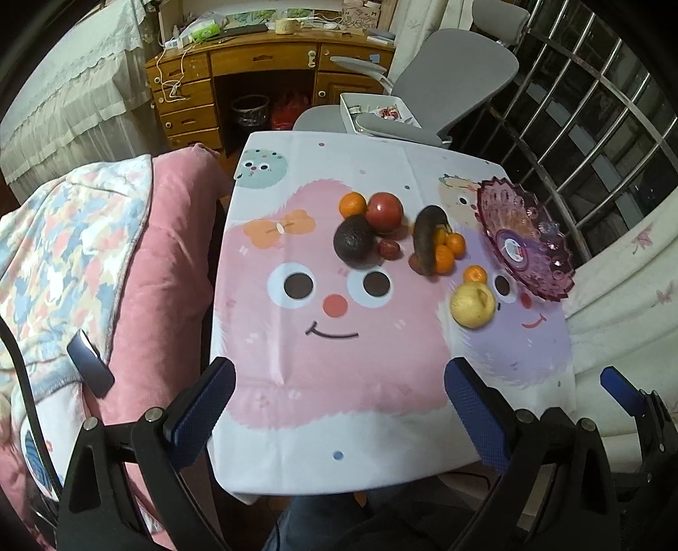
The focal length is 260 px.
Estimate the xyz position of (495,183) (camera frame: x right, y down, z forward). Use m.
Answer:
(0.321, -0.211, 0.429)

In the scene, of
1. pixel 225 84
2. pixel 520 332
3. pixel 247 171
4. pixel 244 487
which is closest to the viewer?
pixel 244 487

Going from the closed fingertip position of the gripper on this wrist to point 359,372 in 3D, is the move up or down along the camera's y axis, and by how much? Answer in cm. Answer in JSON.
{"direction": "down", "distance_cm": 7.5}

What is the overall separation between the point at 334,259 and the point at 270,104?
1.45 meters

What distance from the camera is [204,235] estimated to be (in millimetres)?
644

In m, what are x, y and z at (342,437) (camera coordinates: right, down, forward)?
(0.006, 0.188, 0.290)

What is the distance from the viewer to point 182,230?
1.764 feet

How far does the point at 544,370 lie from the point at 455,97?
72.8cm

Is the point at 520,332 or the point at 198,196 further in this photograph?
the point at 198,196

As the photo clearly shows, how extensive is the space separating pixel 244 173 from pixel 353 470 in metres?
0.51

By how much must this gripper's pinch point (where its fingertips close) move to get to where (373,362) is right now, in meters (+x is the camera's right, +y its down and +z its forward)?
(0.048, 0.064, 0.202)

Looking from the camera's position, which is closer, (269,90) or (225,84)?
(225,84)

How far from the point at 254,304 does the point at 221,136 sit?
1.30 meters

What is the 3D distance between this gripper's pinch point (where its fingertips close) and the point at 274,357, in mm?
212

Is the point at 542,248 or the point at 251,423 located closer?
the point at 251,423

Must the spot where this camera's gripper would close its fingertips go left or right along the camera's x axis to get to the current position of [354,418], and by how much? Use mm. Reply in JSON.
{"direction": "right", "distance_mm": 23}

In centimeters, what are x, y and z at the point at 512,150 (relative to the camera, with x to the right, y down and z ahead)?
(58.1, -45.5, 62.9)

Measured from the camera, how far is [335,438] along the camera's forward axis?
0.29 metres

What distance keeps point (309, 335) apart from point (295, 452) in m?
0.16

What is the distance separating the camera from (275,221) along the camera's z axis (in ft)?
1.30

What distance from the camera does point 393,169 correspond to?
0.48 metres

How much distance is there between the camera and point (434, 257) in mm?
359

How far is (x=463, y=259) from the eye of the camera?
418mm

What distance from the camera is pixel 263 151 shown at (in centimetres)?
46.2

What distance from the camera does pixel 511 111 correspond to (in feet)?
1.90

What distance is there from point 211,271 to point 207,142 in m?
0.95

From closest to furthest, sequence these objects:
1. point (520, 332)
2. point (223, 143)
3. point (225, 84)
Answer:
point (520, 332) → point (225, 84) → point (223, 143)
